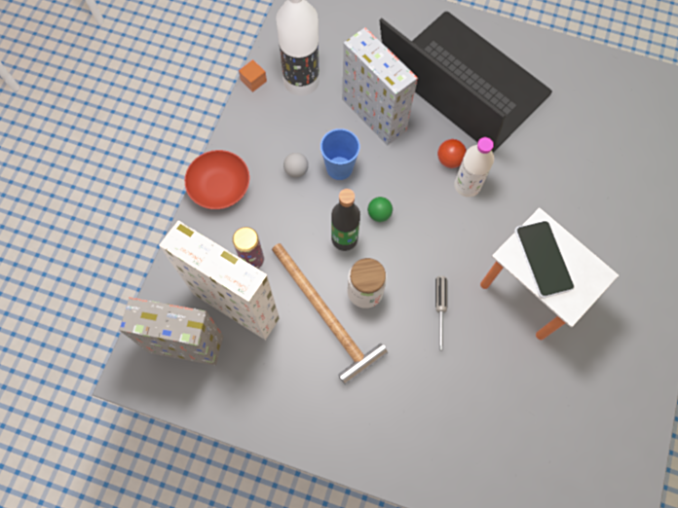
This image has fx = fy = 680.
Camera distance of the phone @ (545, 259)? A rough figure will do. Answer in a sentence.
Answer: From where the picture was taken, the phone @ (545, 259) is about 4 feet away.
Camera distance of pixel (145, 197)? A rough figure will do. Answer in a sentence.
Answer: From where the picture was taken, pixel (145, 197) is about 7 feet away.
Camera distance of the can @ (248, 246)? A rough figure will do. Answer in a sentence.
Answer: From where the picture was taken, the can @ (248, 246) is about 4 feet away.
